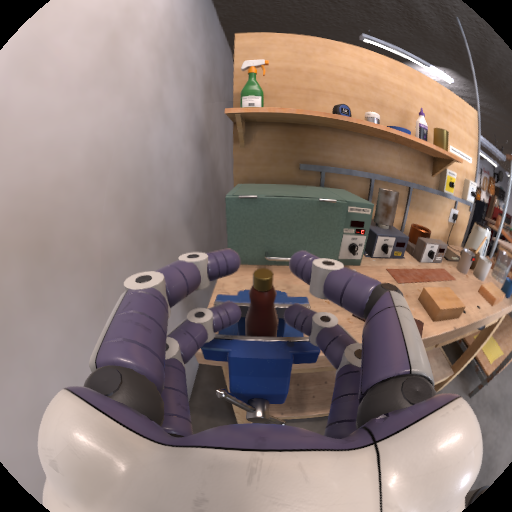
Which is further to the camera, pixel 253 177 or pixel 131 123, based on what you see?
pixel 253 177

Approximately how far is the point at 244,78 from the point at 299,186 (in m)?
0.52

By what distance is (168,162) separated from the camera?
723 millimetres

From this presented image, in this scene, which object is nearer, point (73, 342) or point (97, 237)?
point (73, 342)

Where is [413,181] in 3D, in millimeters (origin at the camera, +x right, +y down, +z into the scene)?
(774, -366, 707)

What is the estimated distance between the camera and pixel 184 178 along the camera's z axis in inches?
36.09

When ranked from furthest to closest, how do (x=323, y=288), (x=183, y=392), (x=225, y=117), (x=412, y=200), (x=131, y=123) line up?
(x=225, y=117), (x=412, y=200), (x=131, y=123), (x=323, y=288), (x=183, y=392)

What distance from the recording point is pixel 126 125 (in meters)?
0.41

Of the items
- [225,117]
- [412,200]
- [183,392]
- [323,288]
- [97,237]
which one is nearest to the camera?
[183,392]

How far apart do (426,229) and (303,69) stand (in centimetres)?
90.6

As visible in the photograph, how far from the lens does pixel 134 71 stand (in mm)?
340

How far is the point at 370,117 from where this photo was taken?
0.52m

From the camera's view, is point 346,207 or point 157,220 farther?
point 157,220

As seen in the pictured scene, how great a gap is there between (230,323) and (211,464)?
0.18 m

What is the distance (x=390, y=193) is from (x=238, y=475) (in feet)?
2.76

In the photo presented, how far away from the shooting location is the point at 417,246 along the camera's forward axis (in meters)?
0.65

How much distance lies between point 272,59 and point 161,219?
2.670 feet

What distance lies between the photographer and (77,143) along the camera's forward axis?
0.844ft

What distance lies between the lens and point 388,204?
25.10 inches

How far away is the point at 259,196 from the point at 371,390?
518 millimetres

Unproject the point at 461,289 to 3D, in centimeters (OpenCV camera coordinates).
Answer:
(78.2, 12.7, 45.3)

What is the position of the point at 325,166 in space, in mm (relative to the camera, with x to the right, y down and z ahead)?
(283, -365, 716)

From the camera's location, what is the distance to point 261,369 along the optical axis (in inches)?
7.99
